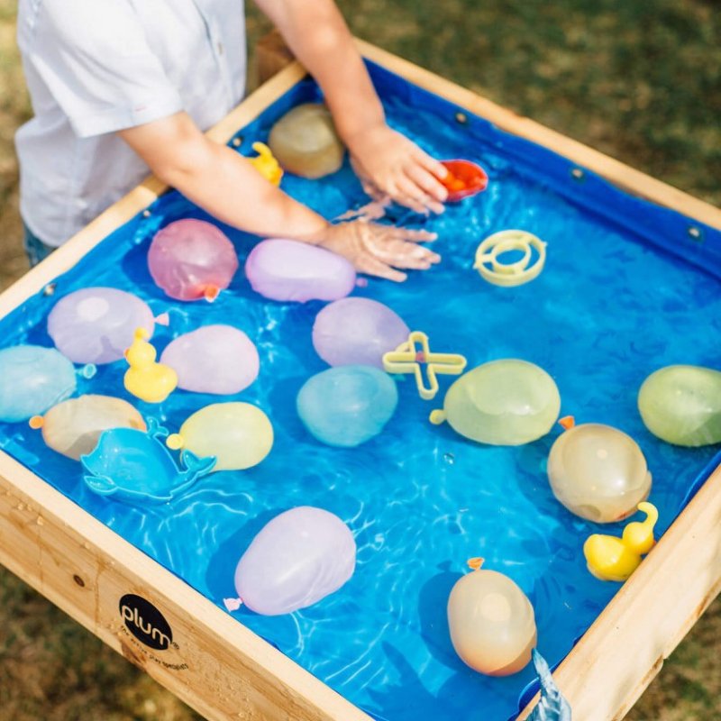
### Measure the yellow water balloon seen at [502, 403] for me, longest side. No need to be exact.
0.1 metres

### how long is the blue whale toy seen at [140, 465] actually, not in the image
[a] 0.1 metres
[b] 0.5 metres
[c] 0.2 metres
[d] 1.1 metres
a

### Quick one: is the small yellow duck toy seen at [622, 548] under 0.027 metres wide?
[a] No
[b] Yes
a

